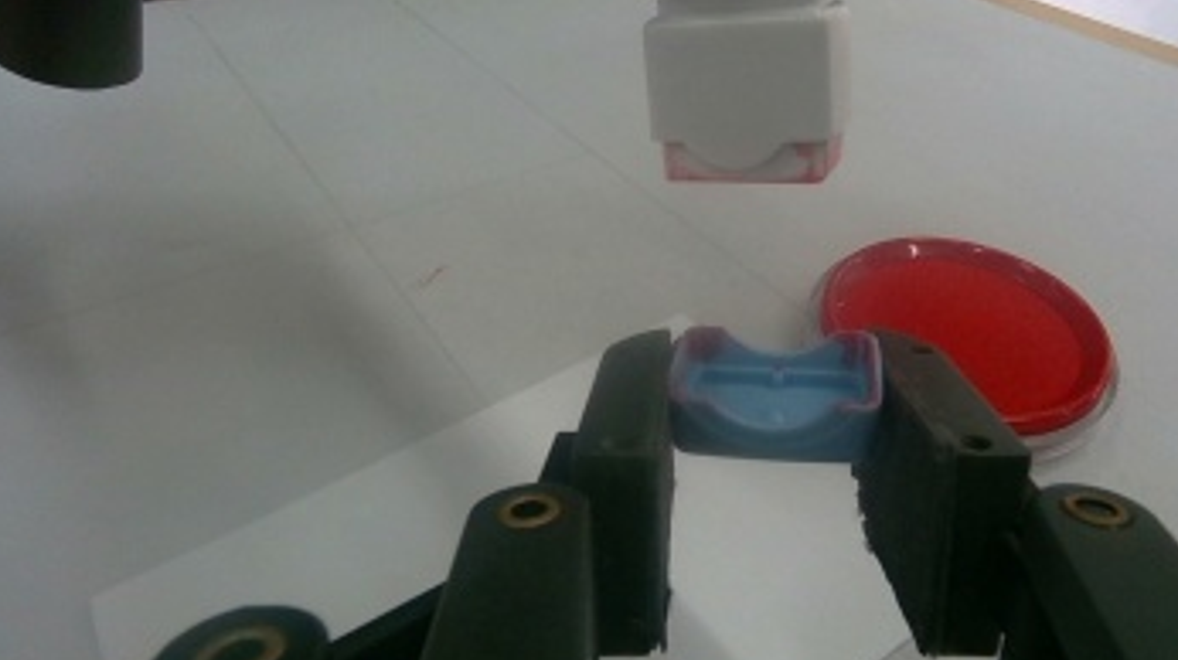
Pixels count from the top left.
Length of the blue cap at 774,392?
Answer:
around 2.4 cm
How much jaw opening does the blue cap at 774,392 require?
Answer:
around 1.2 cm
